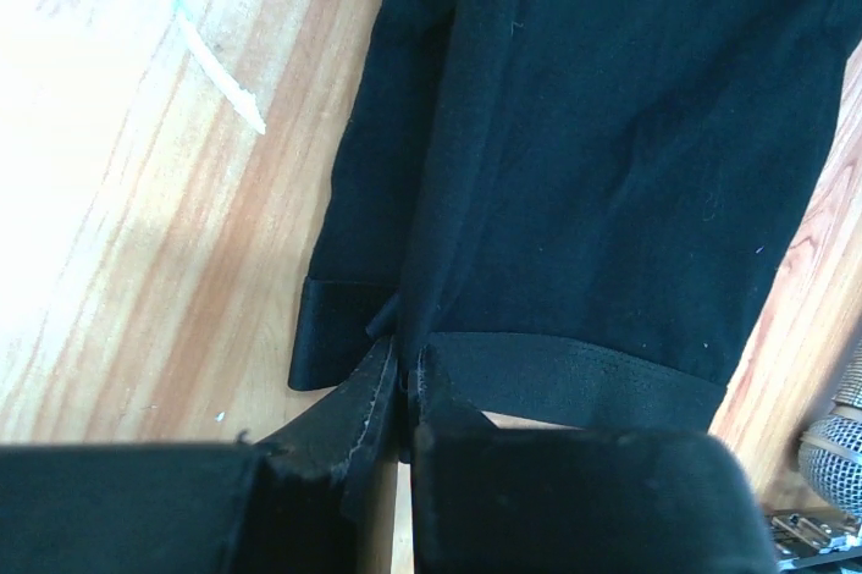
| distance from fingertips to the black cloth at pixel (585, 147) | 3.4 in |
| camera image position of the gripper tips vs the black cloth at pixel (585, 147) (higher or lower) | lower |
